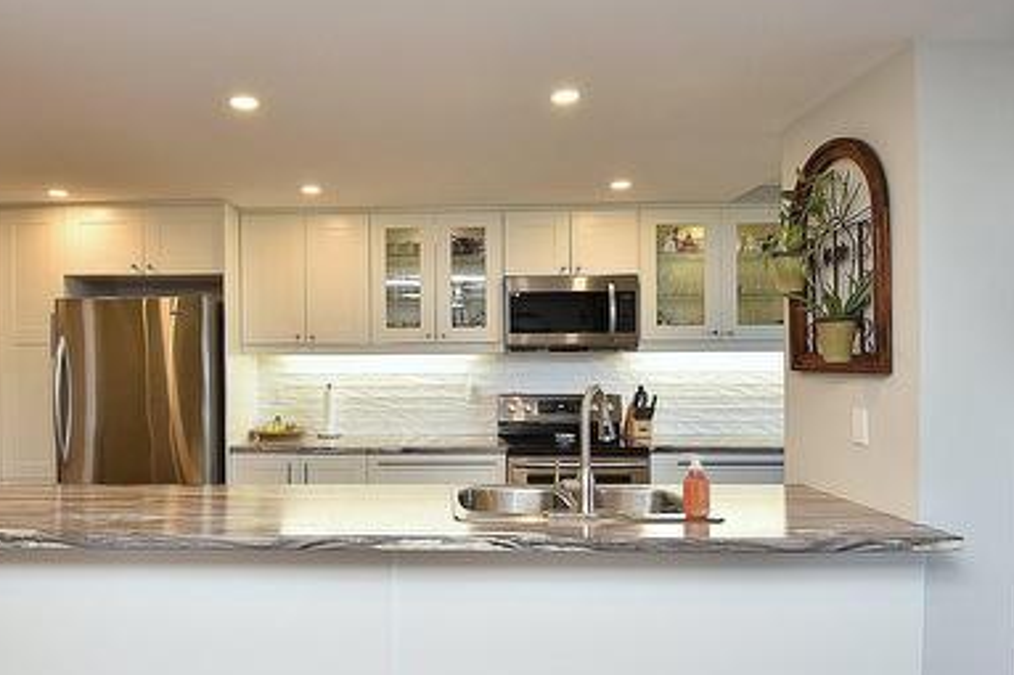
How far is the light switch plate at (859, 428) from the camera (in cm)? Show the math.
Endpoints: (859, 406), (860, 445)
Actual size ≈ 12.9 cm
Size in the image = √((860 - 859)² + (445 - 406)²) = 39 px
Focal length ≈ 850 px
Depth = focal length × actual size / size in the image = 850 × 12.9 / 39 = 281.2 cm
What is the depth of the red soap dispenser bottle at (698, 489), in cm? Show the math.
Endpoints: (696, 458), (696, 522)
Actual size ≈ 18.2 cm
Size in the image = 522 - 458 = 64 px
Depth = focal length × actual size / size in the image = 850 × 18.2 / 64 = 241.7 cm
